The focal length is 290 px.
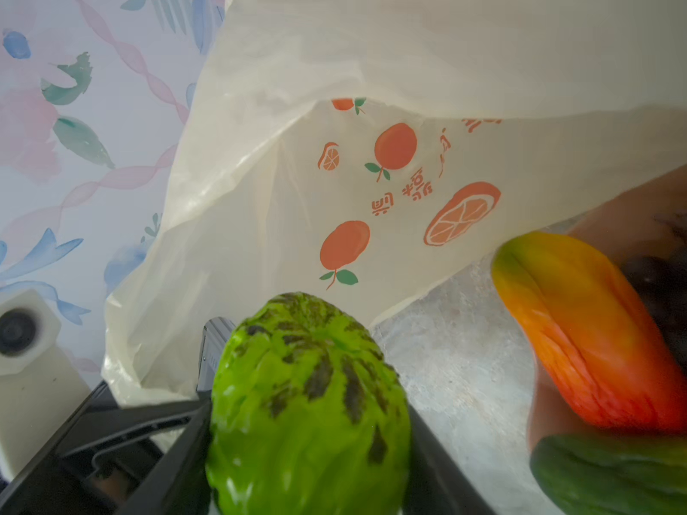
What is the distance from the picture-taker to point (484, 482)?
26.1 centimetres

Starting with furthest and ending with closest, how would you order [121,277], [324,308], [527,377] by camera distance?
1. [121,277]
2. [527,377]
3. [324,308]

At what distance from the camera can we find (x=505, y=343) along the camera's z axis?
0.254 m

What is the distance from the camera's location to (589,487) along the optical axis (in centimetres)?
13.8

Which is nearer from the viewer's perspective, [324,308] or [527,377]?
[324,308]

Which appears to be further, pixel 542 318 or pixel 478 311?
pixel 478 311

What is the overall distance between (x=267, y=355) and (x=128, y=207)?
0.554 metres

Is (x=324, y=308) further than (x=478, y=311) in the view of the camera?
No

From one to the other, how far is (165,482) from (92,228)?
556mm

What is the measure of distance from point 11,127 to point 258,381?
554mm

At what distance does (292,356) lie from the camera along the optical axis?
0.073 meters

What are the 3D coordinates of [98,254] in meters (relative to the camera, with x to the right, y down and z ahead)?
(-0.435, -0.005, 0.459)

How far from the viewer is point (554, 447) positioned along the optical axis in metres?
0.158

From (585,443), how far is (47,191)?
2.089ft

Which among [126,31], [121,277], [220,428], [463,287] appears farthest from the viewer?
[121,277]

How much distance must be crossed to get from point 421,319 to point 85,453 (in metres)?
0.268

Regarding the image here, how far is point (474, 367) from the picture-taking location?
0.268m

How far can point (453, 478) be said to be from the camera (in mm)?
66

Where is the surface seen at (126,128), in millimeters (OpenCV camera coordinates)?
(-366, -205, 441)

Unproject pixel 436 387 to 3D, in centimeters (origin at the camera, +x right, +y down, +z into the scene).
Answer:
(8.5, 11.6, 29.0)

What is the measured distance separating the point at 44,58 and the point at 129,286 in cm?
47.1

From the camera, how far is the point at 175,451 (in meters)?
0.065

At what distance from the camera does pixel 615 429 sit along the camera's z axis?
14.9 cm
